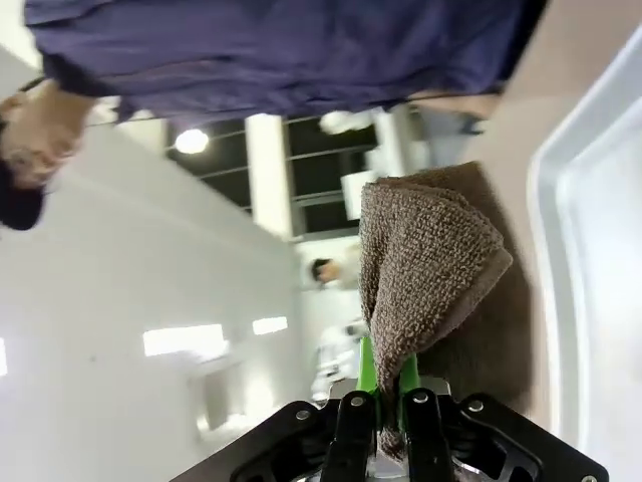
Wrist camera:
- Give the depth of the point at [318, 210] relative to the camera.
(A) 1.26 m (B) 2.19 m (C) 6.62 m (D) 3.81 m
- (C)
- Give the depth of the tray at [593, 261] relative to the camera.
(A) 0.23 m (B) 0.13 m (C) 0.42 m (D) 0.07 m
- (A)
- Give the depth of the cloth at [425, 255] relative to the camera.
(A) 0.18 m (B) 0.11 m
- (B)
